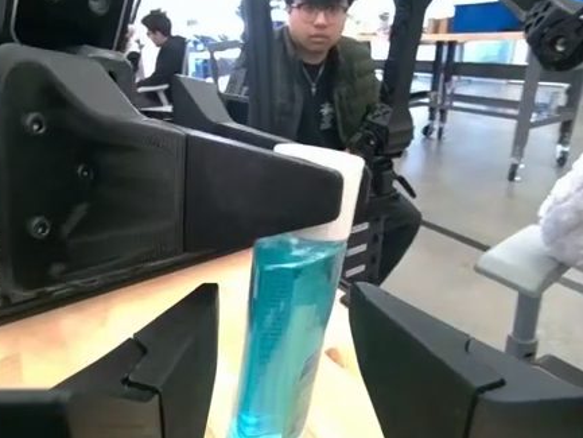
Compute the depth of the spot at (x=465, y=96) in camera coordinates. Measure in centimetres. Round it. 382 centimetres
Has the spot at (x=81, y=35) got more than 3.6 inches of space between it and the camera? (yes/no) yes
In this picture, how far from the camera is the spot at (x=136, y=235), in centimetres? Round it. 10 centimetres
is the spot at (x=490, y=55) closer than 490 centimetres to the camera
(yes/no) yes
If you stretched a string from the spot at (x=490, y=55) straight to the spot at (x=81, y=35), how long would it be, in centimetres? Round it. 410 centimetres
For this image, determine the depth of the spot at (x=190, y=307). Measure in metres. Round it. 0.09 metres
